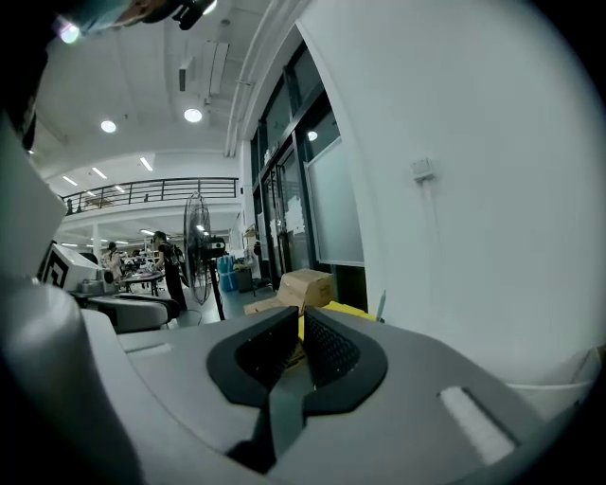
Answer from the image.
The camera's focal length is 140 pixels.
The distance from the camera to point (308, 176) is 1.71 m.
The camera sees point (271, 225) at a depth of 2.97 m.
Taking depth into account, point (271, 270) and point (308, 176) are 2.15 m apart.
Point (247, 226) sits 3.79 m from the camera.
